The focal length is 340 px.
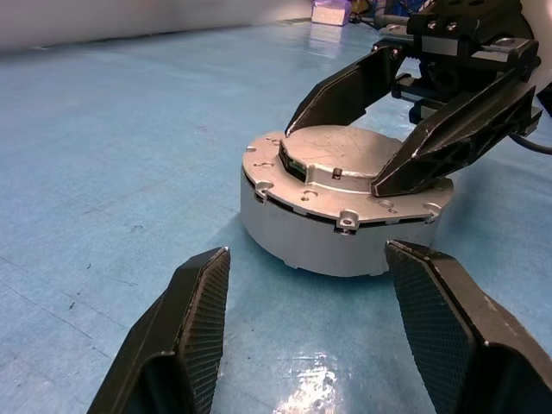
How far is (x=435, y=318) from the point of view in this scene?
2.97 inches

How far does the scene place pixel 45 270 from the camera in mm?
141

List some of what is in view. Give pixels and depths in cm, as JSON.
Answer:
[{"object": "motor housing", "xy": [335, 221], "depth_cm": 12.0}]

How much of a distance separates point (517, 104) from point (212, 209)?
0.146 metres

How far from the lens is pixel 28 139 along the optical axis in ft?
0.779

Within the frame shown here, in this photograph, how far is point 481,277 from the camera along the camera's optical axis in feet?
0.513

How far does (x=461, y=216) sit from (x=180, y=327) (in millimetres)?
183

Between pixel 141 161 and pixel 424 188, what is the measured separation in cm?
17.5

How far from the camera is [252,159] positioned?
15.0 centimetres

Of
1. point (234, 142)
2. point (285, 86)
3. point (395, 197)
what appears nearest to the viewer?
point (395, 197)

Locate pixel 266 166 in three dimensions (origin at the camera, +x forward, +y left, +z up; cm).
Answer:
(14.5, 0.4, 2.1)

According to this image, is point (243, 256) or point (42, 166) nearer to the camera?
point (243, 256)

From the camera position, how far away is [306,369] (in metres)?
0.114

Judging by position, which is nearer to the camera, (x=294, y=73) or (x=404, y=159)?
(x=404, y=159)

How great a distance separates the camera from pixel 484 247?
0.575ft

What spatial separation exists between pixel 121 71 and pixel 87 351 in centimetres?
38.3

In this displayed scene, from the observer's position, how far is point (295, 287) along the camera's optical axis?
14.3cm

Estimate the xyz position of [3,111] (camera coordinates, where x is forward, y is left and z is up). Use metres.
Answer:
(0.274, 0.225, 0.086)
